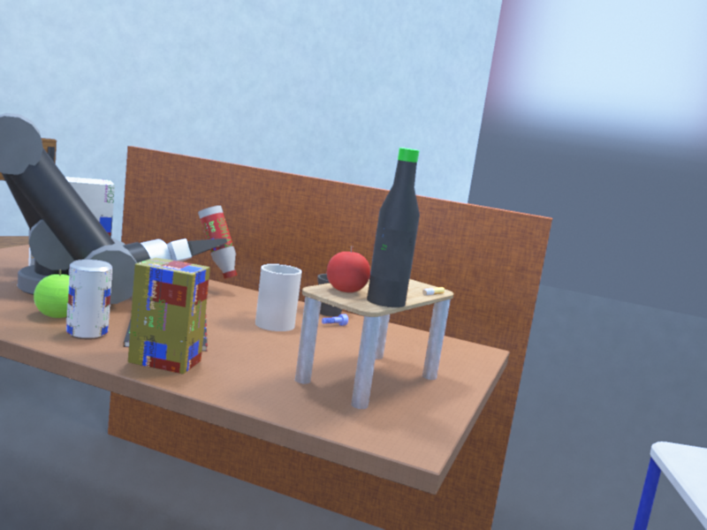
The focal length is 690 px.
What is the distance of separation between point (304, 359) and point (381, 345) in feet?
0.680

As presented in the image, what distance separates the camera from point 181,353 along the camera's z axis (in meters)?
1.044

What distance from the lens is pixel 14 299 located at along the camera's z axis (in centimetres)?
129.2

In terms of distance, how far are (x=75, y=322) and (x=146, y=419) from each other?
1.093 m

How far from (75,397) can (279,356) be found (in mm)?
1538

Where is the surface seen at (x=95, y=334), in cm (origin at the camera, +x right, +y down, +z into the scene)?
(-42.7, 11.5, 114.0)

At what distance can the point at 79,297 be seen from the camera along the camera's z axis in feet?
3.668

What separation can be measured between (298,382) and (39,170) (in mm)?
640

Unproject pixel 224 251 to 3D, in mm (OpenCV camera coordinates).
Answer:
(-280, -30, 1489)

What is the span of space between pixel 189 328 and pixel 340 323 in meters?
0.432

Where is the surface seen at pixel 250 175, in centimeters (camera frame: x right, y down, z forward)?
(-28.2, -24.5, 188.3)

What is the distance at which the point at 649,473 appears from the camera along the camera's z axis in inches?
61.57

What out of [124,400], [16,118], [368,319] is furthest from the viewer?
[124,400]

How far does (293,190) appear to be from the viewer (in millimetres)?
1843

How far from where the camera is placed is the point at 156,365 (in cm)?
105.6

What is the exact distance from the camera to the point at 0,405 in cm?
228.6

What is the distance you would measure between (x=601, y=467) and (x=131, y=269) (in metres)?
1.878

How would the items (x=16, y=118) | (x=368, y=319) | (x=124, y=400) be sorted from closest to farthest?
(x=368, y=319) → (x=16, y=118) → (x=124, y=400)

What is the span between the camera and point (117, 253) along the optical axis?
128.1 centimetres

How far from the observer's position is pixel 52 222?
1285 millimetres

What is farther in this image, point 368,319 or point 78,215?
point 78,215
